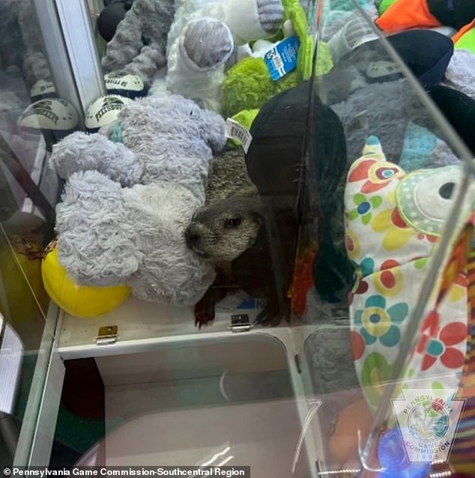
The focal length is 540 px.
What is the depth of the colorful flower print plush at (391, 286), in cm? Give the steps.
Opposite edges: (368, 137), (380, 399)
Actual size ≈ 26.0 cm
Apparent size = √((380 − 368)² + (399 − 137)²) = 262 px
Distance from the camera = focal length × actual size / apparent size = 540 × 26.0 / 262 = 53.6 cm
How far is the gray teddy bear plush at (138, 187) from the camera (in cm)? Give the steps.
Opposite edges: (151, 95), (151, 301)
Actual size ≈ 34.4 cm
Apparent size = 301 − 95 = 206 px
Distance from the camera = focal length × actual size / apparent size = 540 × 34.4 / 206 = 90.2 cm
